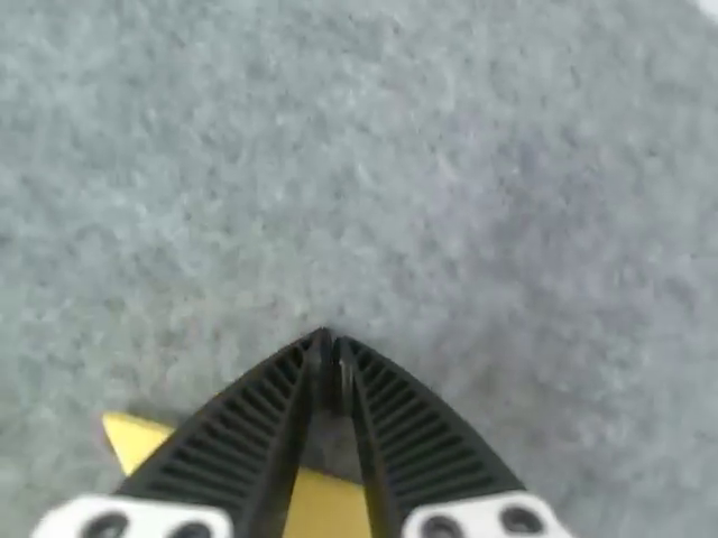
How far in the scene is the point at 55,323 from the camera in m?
0.120

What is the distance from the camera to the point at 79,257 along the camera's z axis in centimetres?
12.3

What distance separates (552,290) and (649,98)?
0.076m

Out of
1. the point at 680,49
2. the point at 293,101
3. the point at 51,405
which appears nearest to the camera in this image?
the point at 51,405

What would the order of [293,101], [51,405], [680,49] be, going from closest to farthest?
1. [51,405]
2. [293,101]
3. [680,49]

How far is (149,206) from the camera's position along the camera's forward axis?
0.128 m

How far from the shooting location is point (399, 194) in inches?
5.67

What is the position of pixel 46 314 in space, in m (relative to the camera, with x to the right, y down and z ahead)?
(-0.076, 0.011, 0.119)

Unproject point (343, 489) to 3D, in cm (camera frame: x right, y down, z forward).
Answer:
(-0.6, 5.4, 12.6)

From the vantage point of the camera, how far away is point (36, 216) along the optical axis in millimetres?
122

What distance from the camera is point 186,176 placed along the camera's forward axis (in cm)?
13.2

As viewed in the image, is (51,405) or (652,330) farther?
(652,330)

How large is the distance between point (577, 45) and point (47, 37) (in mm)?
154

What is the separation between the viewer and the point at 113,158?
12.8 centimetres

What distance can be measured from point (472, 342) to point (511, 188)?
0.157 feet

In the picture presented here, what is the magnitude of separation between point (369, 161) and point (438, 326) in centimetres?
5.0

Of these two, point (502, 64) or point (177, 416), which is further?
point (502, 64)

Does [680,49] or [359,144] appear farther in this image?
[680,49]

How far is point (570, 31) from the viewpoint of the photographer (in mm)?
165

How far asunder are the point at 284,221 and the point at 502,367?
0.073 meters

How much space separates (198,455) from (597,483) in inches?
4.62

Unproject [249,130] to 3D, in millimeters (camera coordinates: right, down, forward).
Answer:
(-32, -38, 137)

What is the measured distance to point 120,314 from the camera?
12.4 cm
